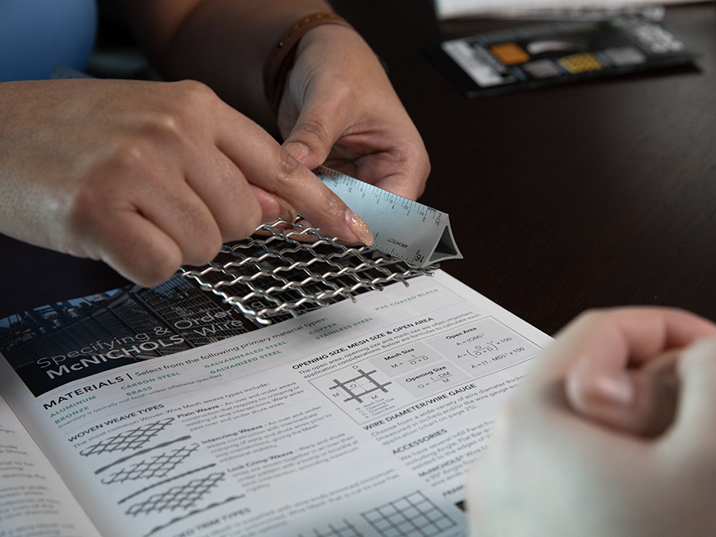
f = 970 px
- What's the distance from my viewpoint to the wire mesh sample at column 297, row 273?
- 0.463m
